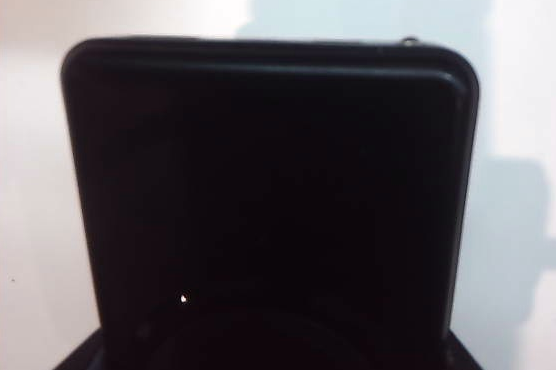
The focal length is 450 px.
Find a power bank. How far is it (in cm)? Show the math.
Location: (271, 193)
Opposite edges: (83, 215), (463, 215)
Size in pixels = 463 - 83 = 380 px
Actual size ≈ 6.5 cm
Distance from the camera = focal length × actual size / size in pixels = 450 × 6.5 / 380 = 7.7 cm
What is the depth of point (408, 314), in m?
0.078
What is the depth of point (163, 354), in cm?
8.2
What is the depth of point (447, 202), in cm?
7.3
